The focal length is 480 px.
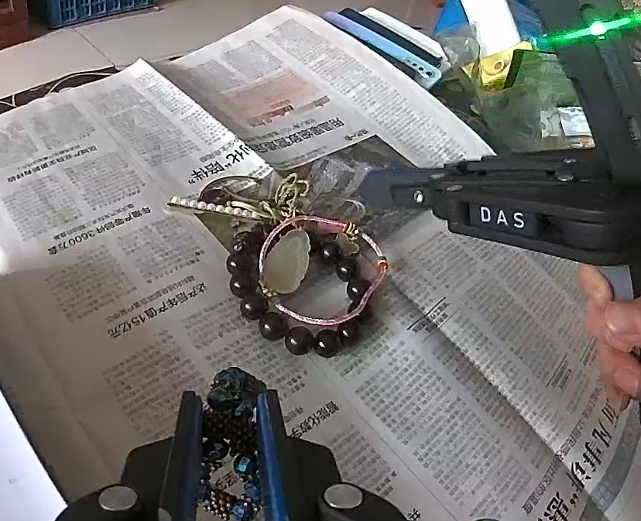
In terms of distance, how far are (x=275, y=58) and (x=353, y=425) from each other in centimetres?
34.9

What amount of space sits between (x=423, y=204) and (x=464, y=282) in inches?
3.88

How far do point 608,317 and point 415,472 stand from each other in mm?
117

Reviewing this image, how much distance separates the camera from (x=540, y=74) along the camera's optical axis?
353 mm

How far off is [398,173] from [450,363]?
0.108 metres

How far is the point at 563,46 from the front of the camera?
14.1 centimetres

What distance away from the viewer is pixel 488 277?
1.021ft

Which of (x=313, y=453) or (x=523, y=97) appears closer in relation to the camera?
(x=313, y=453)

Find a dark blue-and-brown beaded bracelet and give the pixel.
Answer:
(231, 450)

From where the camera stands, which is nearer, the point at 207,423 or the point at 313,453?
the point at 313,453

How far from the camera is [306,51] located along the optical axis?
43.6cm

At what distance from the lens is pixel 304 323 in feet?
0.824

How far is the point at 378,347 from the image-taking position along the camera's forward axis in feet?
0.837

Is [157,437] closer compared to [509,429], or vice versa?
[157,437]

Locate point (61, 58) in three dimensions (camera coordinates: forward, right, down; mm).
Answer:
(1204, -753, -638)

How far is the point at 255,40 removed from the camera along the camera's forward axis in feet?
1.448

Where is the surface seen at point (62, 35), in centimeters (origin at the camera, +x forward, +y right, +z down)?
(130.4, -82.3, -78.5)

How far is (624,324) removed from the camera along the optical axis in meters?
0.179
